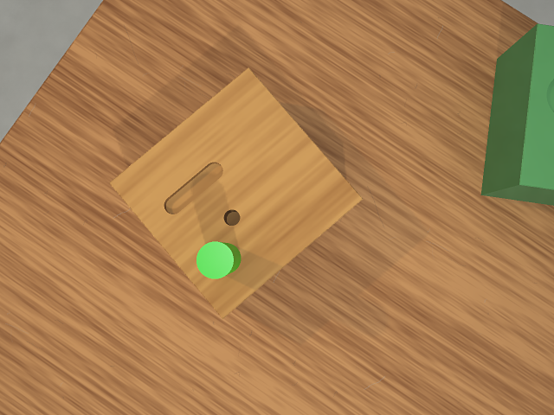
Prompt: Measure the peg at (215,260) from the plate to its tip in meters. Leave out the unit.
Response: 0.05

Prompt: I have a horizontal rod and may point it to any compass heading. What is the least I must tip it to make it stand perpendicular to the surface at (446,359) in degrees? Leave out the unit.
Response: 90

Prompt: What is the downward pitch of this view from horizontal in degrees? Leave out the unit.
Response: 86

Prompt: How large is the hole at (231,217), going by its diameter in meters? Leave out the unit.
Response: 0.01

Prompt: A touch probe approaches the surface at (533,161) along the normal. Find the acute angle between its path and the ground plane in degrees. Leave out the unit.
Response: 90

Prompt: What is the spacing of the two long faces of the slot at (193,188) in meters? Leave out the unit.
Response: 0.01

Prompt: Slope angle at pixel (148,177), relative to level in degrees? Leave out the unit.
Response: 0

